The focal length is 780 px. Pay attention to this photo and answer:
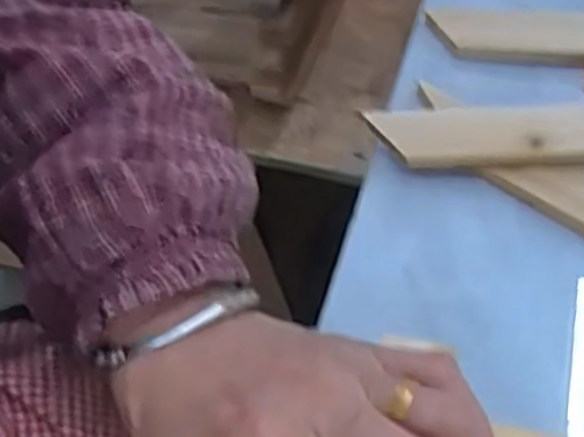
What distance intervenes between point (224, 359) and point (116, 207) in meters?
0.06

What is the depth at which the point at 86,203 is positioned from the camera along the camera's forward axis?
0.26 meters

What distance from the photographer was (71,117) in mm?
275

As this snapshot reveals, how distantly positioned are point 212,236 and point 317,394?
0.07 metres

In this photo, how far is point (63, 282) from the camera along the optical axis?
27.2 centimetres

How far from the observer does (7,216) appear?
28.7 cm

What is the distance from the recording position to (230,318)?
0.905 feet

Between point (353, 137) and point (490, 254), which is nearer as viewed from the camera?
point (490, 254)

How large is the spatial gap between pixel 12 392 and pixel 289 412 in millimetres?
139

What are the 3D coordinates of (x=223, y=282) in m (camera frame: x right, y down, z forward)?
(-0.023, 0.022, 0.286)

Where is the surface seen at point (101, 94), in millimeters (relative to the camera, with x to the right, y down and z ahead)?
(-65, -43, 276)

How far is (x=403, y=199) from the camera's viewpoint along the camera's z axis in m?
0.35

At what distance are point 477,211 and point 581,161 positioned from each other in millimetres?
50

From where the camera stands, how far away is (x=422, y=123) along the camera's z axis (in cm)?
34.7

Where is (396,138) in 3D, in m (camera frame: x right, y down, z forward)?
(0.047, -0.036, 0.347)

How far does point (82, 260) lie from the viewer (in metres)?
0.27

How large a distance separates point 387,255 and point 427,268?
0.063ft

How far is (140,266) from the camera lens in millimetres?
274

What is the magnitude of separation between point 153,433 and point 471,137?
17.8 centimetres
